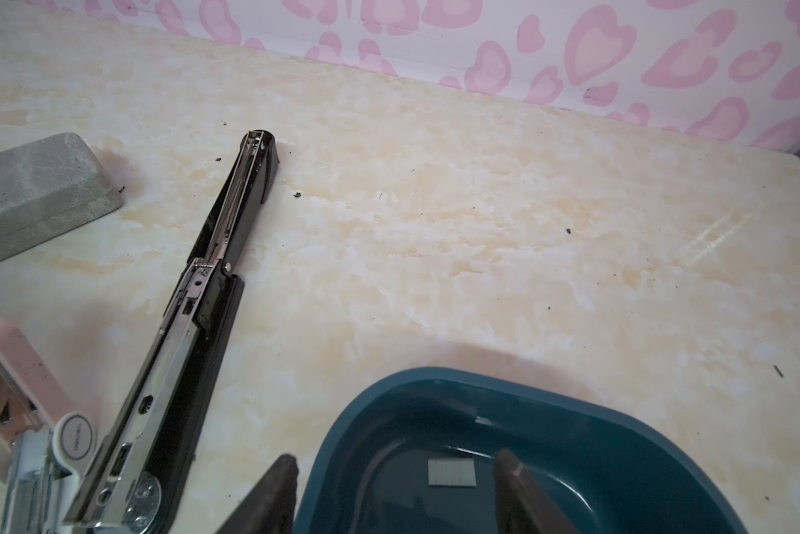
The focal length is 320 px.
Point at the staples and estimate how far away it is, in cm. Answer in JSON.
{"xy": [451, 471], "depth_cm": 17.7}
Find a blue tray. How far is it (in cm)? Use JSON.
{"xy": [557, 401], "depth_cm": 13.9}
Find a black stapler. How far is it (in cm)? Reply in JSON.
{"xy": [187, 341], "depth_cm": 18.2}
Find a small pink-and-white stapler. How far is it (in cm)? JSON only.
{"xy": [33, 421], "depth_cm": 15.8}
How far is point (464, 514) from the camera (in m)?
0.167
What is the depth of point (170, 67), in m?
0.391
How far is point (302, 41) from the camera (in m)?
0.448
